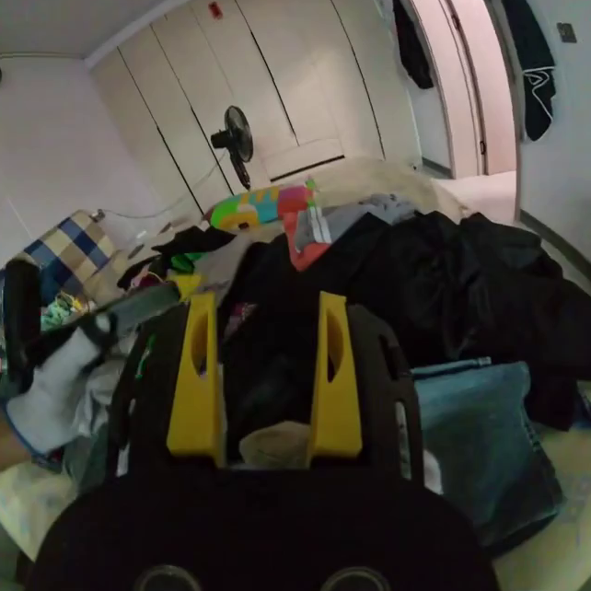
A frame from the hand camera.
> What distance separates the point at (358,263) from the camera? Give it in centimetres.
45.3 centimetres
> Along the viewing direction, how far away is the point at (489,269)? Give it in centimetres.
30.4 centimetres
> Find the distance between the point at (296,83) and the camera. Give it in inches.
79.0 inches
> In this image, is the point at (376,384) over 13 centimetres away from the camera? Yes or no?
no
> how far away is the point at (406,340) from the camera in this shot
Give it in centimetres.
32.8 centimetres
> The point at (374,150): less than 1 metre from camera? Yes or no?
no
